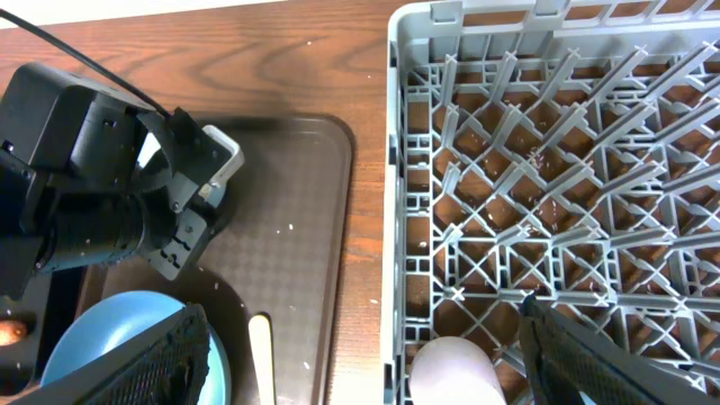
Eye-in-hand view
Q: Which of the spot at column 696, row 331 and the spot at column 122, row 335 is at the greater distance from the camera?
A: the spot at column 122, row 335
Q: The spot at column 674, row 27 vs the spot at column 51, row 320: is the first one farther from the camera? Return a boolean.
A: false
Q: Give the depth of the spot at column 162, row 251 relative to the camera.
A: 319 millimetres
